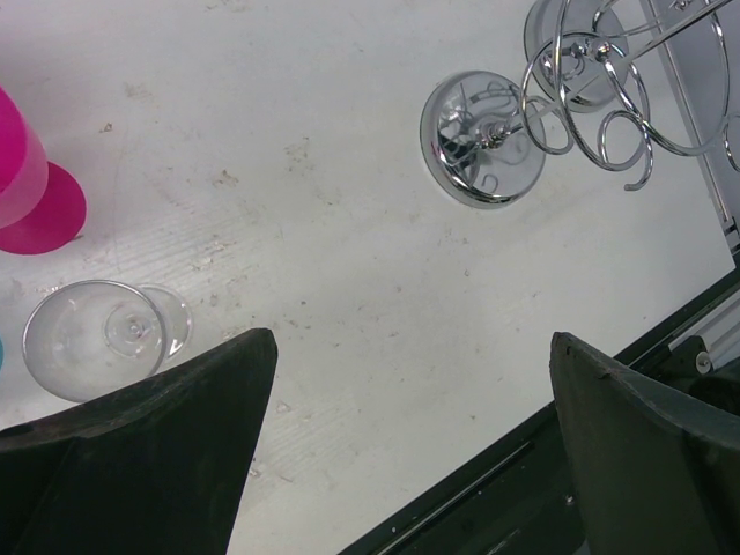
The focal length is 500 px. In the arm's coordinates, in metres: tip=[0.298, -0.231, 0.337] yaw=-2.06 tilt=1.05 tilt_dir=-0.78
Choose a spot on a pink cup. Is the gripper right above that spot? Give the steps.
Pink cup: at (10, 195)
Spot straight below the gripper: (265, 332)
Gap right in the picture ≈ -0.145 m
Gap up in the picture ≈ 0.069 m
Picture right, in the arm's axes = (cos(yaw), sin(yaw)) = (cos(-2.06), sin(-2.06)) = (-0.470, -0.883)
Picture up, in the arm's axes = (-sin(yaw), cos(yaw)) = (0.883, -0.470)
Move = gap right * picture right + gap up * picture up = -0.145 * (-0.470, -0.883) + 0.069 * (0.883, -0.470) = (0.129, 0.096) m
New position = tip + move = (0.298, -0.231) + (0.129, 0.096) = (0.427, -0.135) m
Distance to move = sqrt(0.129^2 + 0.096^2) = 0.161 m
Lined up (within 0.02 m)? 0.161 >= 0.02, so no
